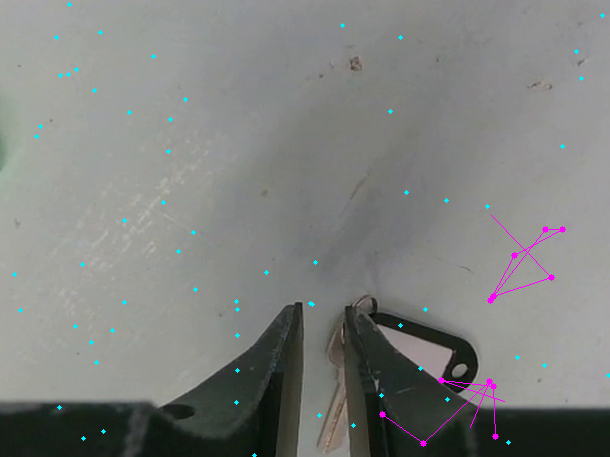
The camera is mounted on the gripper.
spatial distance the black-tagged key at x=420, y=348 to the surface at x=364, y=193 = 5.6 cm
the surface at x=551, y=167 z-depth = 16.5 cm
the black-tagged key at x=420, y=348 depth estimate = 17.0 cm
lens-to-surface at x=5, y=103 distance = 14.8 cm
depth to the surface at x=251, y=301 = 16.3 cm
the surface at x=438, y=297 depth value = 16.8 cm
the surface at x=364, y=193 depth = 16.1 cm
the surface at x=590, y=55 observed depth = 16.0 cm
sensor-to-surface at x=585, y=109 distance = 16.2 cm
